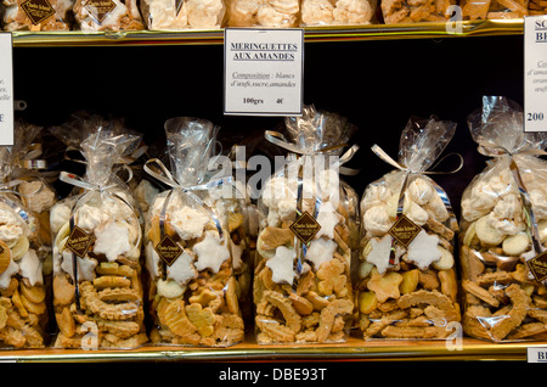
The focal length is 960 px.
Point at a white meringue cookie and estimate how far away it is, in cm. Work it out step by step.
Pixel: (210, 252)
Edges: (208, 268), (214, 231)
Span in pixels = sqrt((214 - 208)^2 + (268 - 231)^2) = 37 px
Actual span ≈ 4.5 cm
Depth = focal length * actual span / span in pixels = 960 * 4.5 / 37 = 116.8 cm
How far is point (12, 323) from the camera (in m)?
1.163
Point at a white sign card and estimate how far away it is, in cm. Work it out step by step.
Pixel: (263, 72)
Edges: (261, 115), (264, 29)
Span in pixels = sqrt((264 - 261)^2 + (115 - 29)^2) = 86 px
Actual span ≈ 10.0 cm
Depth = focal length * actual span / span in pixels = 960 * 10.0 / 86 = 111.6 cm
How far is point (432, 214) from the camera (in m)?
1.169
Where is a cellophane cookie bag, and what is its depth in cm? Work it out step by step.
Pixel: (306, 240)
Edges: (297, 342), (314, 108)
Span in pixels = sqrt((314 - 297)^2 + (342 - 108)^2) = 235 px
Actual span ≈ 28.4 cm
Depth = focal length * actual span / span in pixels = 960 * 28.4 / 235 = 116.0 cm
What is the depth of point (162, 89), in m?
1.392
